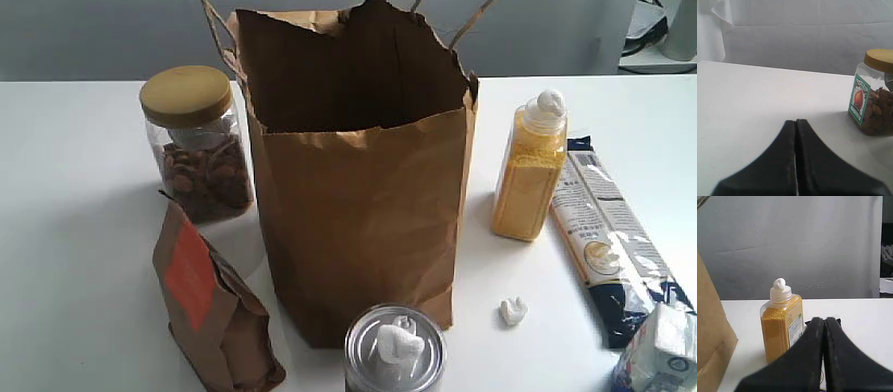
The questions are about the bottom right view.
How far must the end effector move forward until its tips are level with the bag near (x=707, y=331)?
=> 19.2 cm in the pointing direction.
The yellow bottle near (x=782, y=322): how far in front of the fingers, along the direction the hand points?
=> About 22.1 cm, forward only.
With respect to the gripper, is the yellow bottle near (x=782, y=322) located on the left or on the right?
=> The yellow bottle near (x=782, y=322)? left.
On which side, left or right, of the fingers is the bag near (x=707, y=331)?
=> Going by the photo, left.
